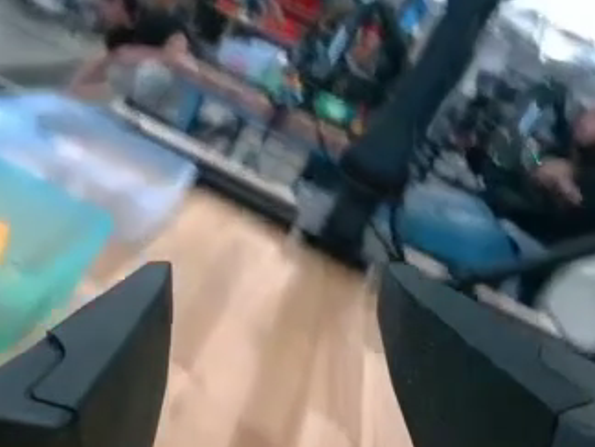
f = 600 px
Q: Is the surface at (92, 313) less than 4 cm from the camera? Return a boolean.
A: false
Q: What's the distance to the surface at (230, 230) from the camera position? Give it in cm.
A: approx. 68.2 cm
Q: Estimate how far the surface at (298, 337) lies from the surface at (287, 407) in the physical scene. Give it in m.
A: approx. 0.105 m
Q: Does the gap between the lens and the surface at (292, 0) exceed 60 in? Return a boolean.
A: true
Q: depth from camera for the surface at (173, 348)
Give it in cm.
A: approx. 42.9 cm
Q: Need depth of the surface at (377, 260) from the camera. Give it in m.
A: approx. 0.765 m
